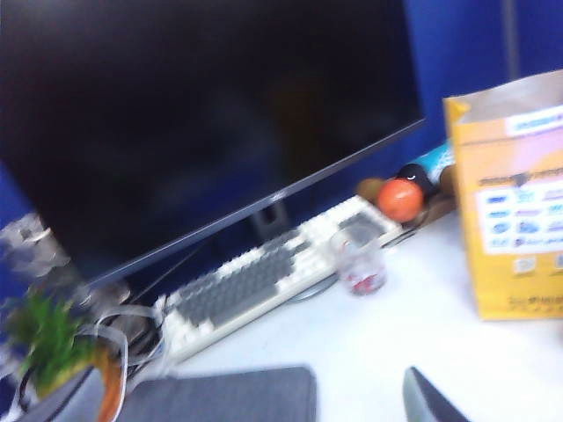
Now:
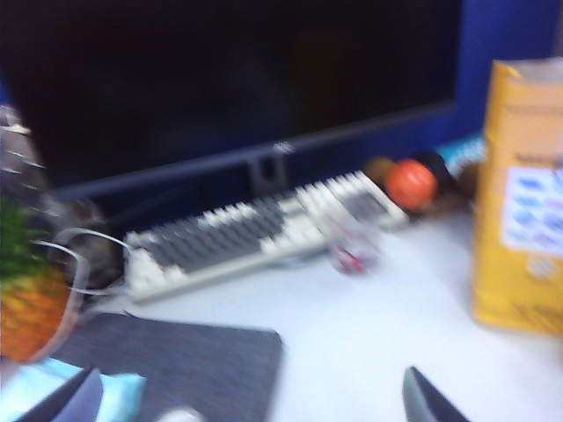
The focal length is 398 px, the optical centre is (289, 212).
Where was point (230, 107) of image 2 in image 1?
[224, 173]
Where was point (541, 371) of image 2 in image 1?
[545, 355]
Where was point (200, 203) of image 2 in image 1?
[214, 259]
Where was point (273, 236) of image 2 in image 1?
[285, 275]
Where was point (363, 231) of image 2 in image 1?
[366, 252]
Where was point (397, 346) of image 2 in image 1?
[415, 357]
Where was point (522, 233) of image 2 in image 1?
[501, 241]
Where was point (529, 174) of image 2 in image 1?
[495, 192]
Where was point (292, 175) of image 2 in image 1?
[291, 212]
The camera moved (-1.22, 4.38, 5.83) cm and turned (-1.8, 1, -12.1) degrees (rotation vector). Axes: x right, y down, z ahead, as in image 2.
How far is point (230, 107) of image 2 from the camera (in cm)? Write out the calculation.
Match in image 1: (224, 173)
Lens distortion: small
Without the rotation = (224, 173) rotated by (1.8, -1, 12.1) degrees = (228, 147)
Parallax in y = 147 - 107 = 40 px
Pixels from centre = 147 - 212 = -65 px
Depth = (focal length · move down - pixels from centre · move ahead) / parallax = (398 · 4.38 - (-65) · 5.83) / 40 = (1743.24 - (-378.95)) / 40 = 2122.19 / 40 = 53.1 cm
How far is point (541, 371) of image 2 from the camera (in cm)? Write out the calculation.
Match in image 1: (545, 355)
Lens distortion: small
Without the rotation = (545, 355) rotated by (1.8, -1, 12.1) degrees = (499, 388)
Parallax in x = 499 - 541 = -42 px
Pixels from centre = 499 - 289 = 210 px
Depth = (focal length · move right - pixels from centre · move ahead) / parallax = (398 · (-1.22) - 210 · 5.83) / (-42) = (-485.56 - 1224.3) / (-42) = -1709.86 / (-42) = 40.7 cm
